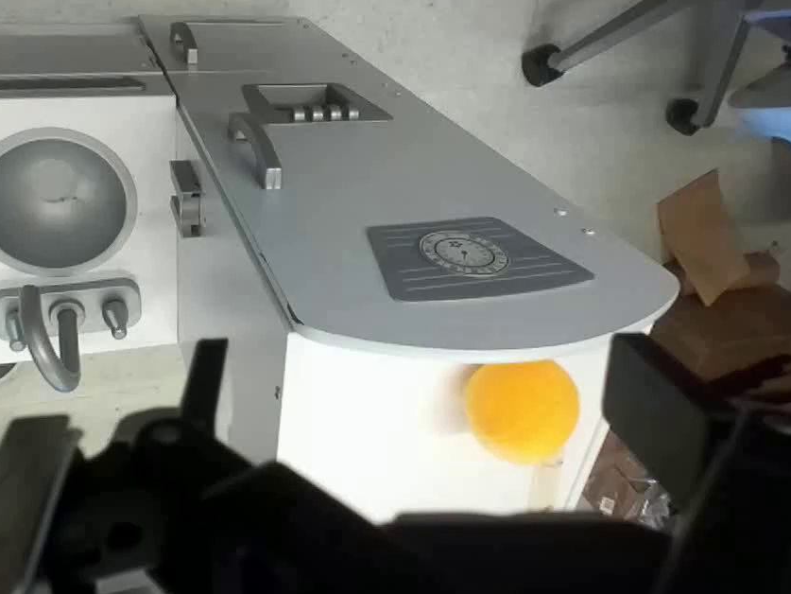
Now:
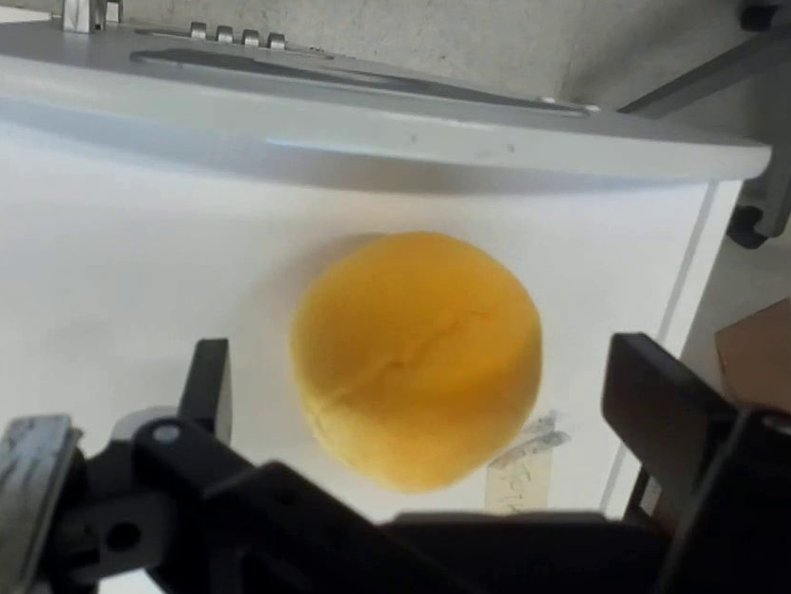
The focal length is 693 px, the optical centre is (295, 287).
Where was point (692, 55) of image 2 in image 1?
out of view
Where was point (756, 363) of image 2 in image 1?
[689, 225]
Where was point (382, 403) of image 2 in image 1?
[512, 442]
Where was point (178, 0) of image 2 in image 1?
out of view
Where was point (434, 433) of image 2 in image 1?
[533, 450]
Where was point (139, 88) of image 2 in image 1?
[425, 348]
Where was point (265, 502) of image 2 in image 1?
on the gripper
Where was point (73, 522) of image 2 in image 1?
on the gripper
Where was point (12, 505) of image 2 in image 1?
on the gripper
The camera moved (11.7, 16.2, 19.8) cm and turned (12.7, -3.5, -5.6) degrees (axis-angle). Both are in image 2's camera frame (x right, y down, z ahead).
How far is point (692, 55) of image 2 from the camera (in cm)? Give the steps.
Match in image 1: out of view, so can't triangulate
Depth ~ 112.5 cm
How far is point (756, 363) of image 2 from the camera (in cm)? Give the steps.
Match in image 1: (689, 225)
Lens distortion: small
Corrected for the turn = (689, 225) rotated by (-12.7, 3.5, 5.6) degrees = (749, 423)
Disparity in y = 423 - 363 = 60 px
Pixels from centre = 423 - 287 = 136 px
Depth = (focal length * move down - pixels from centre * move ahead) / disparity = (693 * 16.2 - 136 * 19.8) / 60 = (11226.6 - 2692.8) / 60 = 8533.8 / 60 = 142.2 cm
